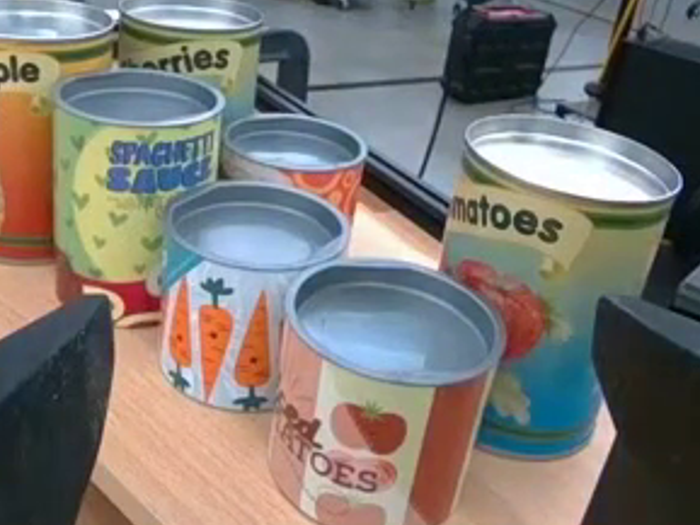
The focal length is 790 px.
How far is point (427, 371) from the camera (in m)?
0.212
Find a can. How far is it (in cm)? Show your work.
Pixel: (352, 330)
Edge pixels: (280, 388), (480, 412)
Span in the image = √((480 − 280)² + (412 − 388)²) = 201 px
Real span ≈ 5.7 cm
Depth = focal length × real span / span in the image = 790 × 5.7 / 201 = 22.4 cm
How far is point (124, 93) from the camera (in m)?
0.311
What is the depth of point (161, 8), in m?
0.369
